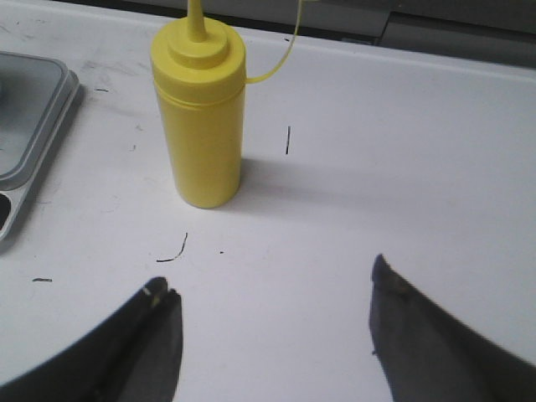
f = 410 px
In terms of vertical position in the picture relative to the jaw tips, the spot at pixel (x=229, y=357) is further down.
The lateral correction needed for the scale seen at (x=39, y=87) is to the left.
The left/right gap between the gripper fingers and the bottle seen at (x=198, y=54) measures 2 inches left.
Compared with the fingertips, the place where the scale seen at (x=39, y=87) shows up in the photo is higher.
